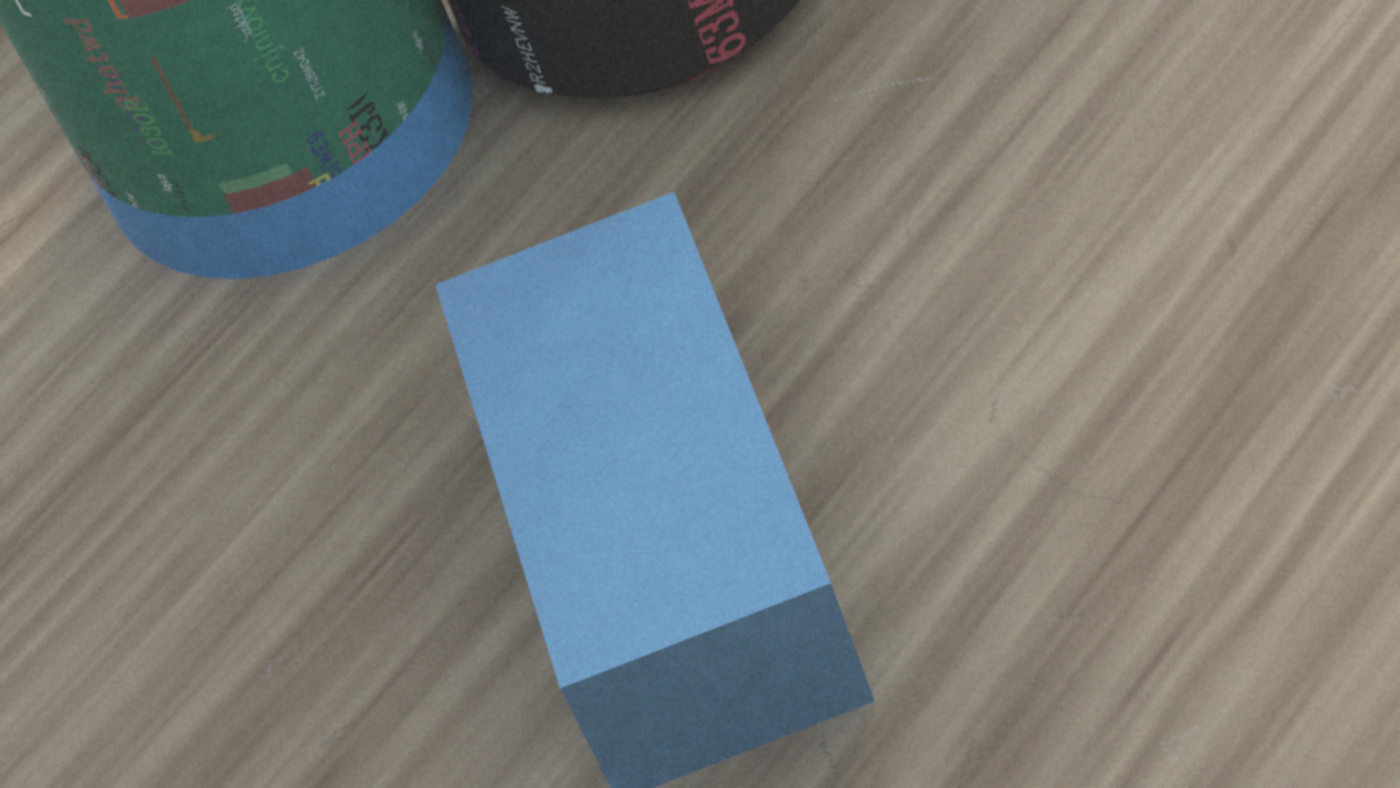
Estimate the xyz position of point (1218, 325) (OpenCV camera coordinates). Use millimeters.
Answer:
(74, -10, 433)

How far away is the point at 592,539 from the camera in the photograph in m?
0.402

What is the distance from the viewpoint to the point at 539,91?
49.2 centimetres

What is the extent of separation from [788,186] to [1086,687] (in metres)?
0.108

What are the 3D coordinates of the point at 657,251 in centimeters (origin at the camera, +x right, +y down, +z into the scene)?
(-0.6, -2.0, 43.2)

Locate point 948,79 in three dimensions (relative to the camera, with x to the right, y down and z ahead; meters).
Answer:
(0.039, -0.049, 0.479)

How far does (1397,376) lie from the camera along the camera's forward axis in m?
0.420

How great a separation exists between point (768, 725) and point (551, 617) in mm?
33

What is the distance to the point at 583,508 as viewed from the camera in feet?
1.330

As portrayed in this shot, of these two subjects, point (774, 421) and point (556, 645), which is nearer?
point (556, 645)

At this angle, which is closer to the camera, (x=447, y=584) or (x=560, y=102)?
(x=447, y=584)

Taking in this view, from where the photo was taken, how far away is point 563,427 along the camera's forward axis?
41.6cm

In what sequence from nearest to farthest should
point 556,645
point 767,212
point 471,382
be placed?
point 556,645
point 471,382
point 767,212

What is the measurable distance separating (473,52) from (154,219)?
0.060 metres

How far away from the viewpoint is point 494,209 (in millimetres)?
486

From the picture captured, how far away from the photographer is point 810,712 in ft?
1.328

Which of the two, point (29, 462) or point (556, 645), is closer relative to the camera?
point (556, 645)

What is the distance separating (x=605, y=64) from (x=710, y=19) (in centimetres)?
1.8

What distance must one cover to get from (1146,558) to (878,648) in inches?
1.50

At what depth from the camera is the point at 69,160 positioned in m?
0.521

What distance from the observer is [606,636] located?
0.391 m

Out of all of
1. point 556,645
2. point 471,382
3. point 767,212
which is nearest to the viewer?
point 556,645

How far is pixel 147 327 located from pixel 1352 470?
19.4 centimetres
